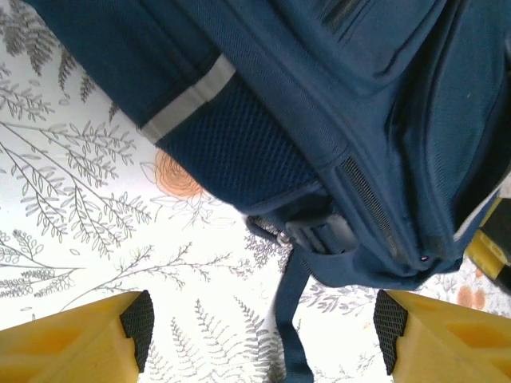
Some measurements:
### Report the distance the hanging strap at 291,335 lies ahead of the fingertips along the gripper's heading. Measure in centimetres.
10.5

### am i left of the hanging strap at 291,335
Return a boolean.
true

